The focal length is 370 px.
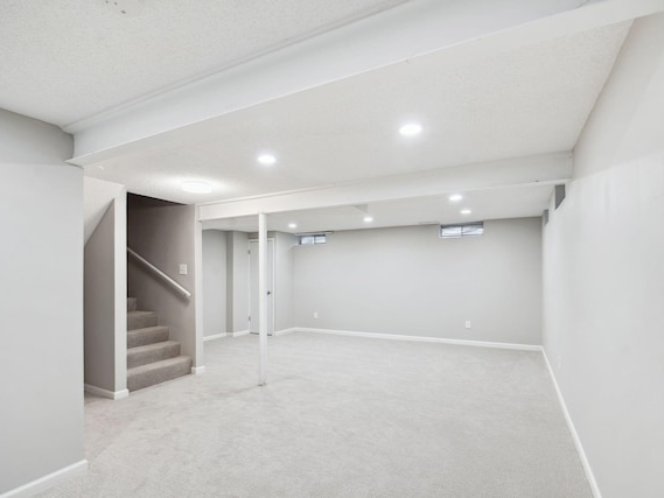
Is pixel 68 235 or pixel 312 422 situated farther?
pixel 312 422

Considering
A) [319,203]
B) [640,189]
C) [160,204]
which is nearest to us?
[640,189]

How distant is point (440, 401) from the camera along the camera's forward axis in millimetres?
3837

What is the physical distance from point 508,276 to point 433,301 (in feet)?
4.38

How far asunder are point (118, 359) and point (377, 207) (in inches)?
138

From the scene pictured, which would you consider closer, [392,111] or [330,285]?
[392,111]

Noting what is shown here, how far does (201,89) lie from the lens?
1808 millimetres

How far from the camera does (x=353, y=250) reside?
7624 millimetres

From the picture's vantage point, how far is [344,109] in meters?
2.10

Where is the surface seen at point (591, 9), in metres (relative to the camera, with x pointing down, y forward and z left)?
(-0.66, 1.02, -0.71)

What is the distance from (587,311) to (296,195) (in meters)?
3.01

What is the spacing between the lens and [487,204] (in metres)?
4.95

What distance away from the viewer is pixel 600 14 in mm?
1035

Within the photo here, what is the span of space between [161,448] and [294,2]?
3112 mm

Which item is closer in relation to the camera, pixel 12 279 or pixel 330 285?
pixel 12 279

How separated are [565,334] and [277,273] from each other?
558 centimetres

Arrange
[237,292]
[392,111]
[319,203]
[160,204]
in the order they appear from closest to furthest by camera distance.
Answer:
1. [392,111]
2. [319,203]
3. [160,204]
4. [237,292]

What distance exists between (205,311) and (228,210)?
3.04 meters

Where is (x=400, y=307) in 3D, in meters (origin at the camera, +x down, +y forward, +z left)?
(1.12, 7.12, -1.32)

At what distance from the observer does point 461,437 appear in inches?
119

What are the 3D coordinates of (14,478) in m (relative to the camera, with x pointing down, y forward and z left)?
(1.36, 2.20, 1.88)

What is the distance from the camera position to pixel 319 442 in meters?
2.95

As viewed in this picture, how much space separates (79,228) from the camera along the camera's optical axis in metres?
2.59
